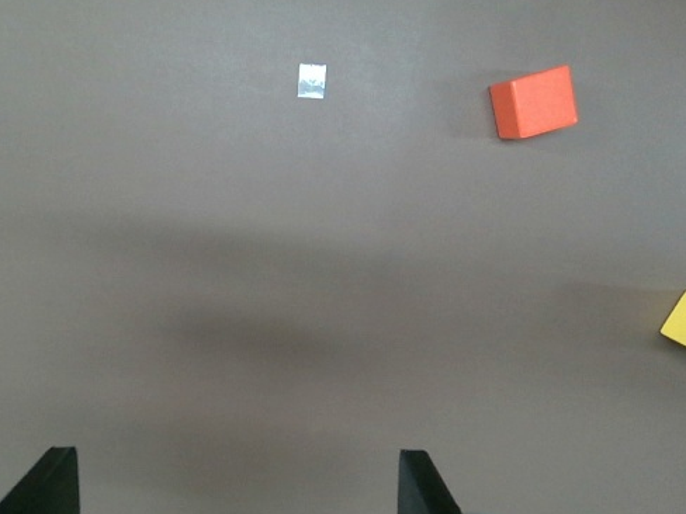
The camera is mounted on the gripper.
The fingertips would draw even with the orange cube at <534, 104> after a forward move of 30 centimetres.
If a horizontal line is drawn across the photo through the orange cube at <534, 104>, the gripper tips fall below it.
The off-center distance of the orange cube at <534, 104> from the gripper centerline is 23 centimetres right.
